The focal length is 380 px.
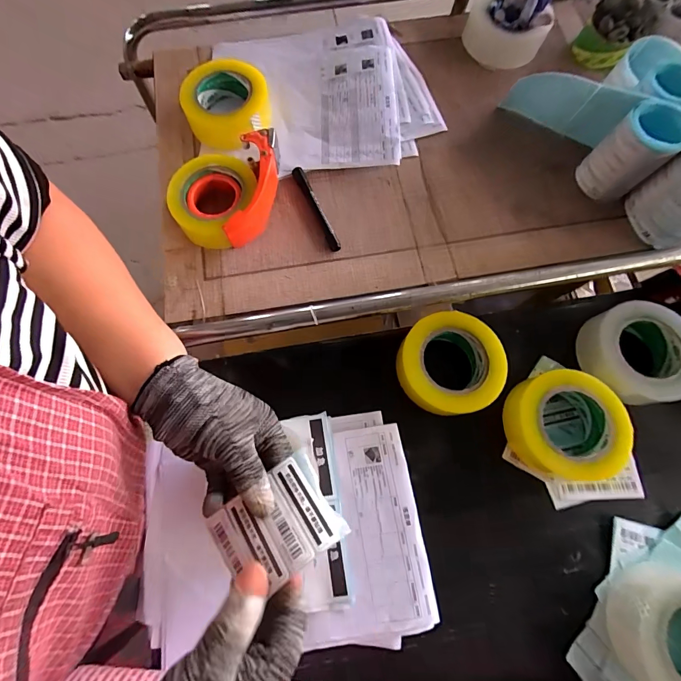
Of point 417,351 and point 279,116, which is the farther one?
point 279,116

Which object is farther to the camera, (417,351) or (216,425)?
(417,351)

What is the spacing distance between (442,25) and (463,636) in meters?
0.86

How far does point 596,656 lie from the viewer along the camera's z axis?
44.2 cm

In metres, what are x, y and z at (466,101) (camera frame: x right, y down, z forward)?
(0.199, -0.385, 0.599)

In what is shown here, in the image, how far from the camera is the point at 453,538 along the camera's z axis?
0.46m

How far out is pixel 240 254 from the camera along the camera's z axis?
1.656ft

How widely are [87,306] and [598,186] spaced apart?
2.136ft

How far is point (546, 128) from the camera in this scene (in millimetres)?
582

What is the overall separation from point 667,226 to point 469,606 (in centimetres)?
53.0

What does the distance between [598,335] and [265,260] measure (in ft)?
1.47

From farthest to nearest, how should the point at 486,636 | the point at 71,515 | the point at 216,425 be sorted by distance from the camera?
the point at 486,636 > the point at 216,425 > the point at 71,515

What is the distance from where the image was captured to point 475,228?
53.3 centimetres

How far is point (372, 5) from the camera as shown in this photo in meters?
0.60

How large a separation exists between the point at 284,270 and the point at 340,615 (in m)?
0.41

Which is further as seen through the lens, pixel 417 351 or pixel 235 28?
pixel 235 28

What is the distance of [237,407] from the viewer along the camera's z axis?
292 mm

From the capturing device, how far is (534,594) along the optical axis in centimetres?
45.5

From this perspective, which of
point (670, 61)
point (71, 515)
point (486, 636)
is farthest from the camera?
point (670, 61)

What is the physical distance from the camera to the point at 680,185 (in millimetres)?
480

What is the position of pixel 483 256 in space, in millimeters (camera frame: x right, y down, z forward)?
(195, -119, 534)

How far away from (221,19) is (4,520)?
2.388 ft

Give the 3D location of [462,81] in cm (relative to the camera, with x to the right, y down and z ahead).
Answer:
(19.6, -42.6, 60.8)
